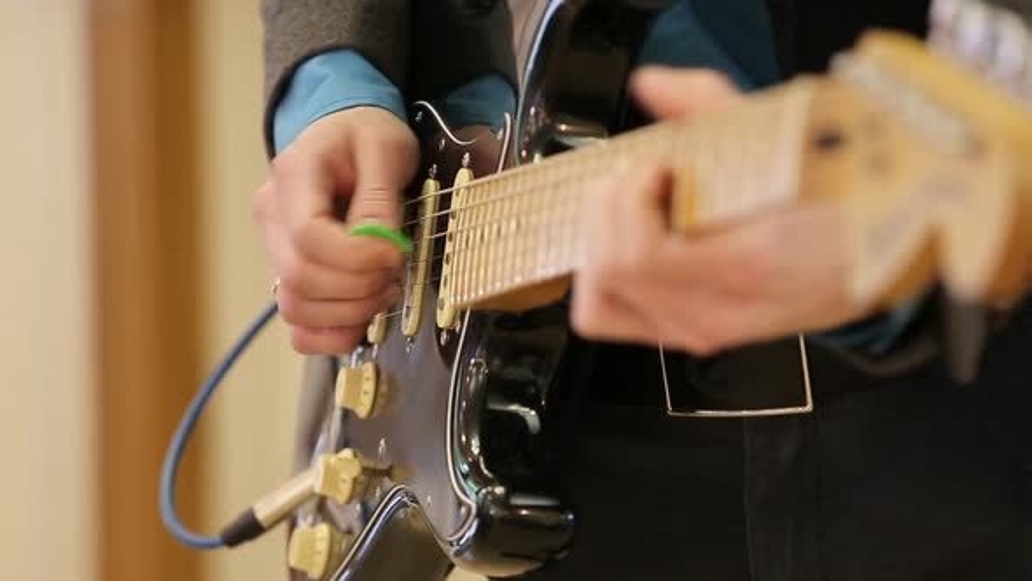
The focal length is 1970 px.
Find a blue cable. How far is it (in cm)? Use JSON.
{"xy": [188, 433], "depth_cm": 134.7}
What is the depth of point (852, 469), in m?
0.875
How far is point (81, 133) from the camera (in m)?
1.767
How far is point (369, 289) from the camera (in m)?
1.016
